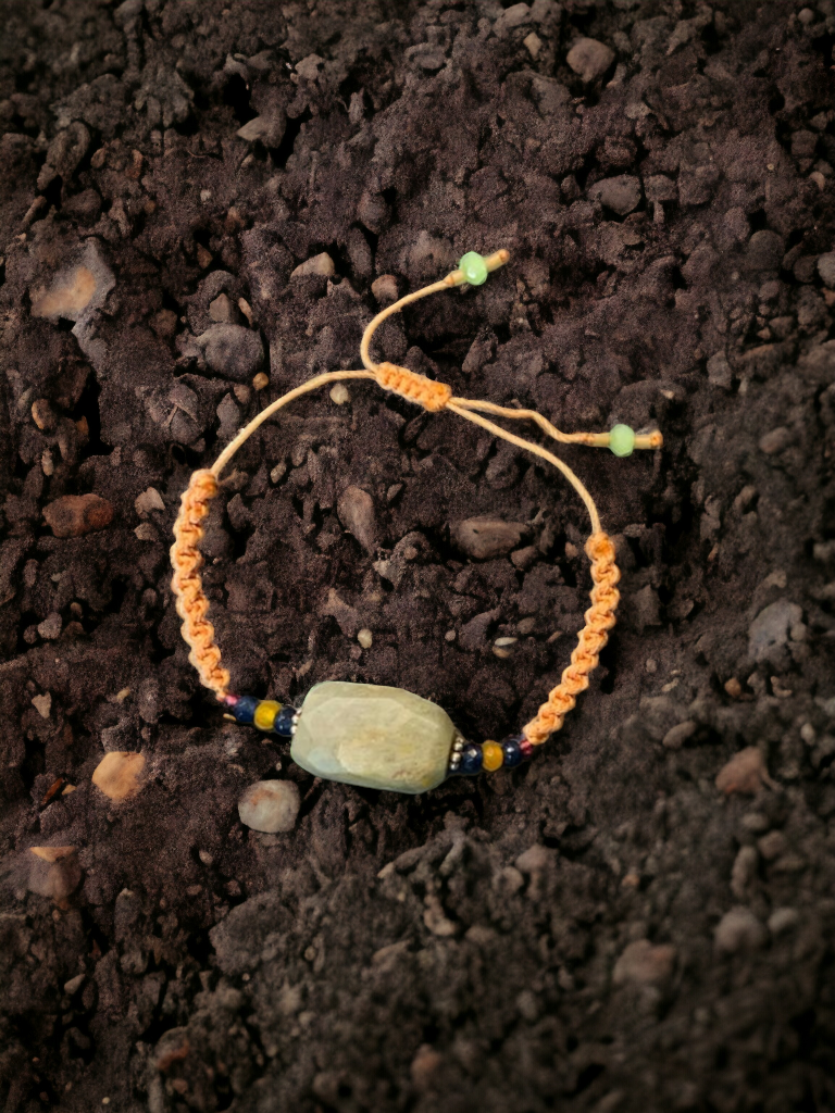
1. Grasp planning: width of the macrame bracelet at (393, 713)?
0.064 m
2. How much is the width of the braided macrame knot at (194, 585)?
0.004 m
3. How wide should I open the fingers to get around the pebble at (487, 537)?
0.006 m
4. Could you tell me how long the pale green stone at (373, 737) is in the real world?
0.022 m
